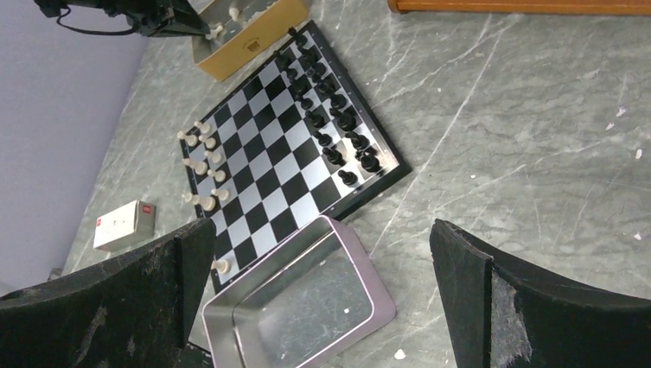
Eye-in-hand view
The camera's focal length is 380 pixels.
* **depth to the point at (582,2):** 33.1 centimetres
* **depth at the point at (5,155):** 65.0 centimetres
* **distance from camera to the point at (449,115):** 38.9 centimetres
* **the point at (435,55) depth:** 42.1 centimetres
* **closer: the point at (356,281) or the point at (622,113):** the point at (622,113)
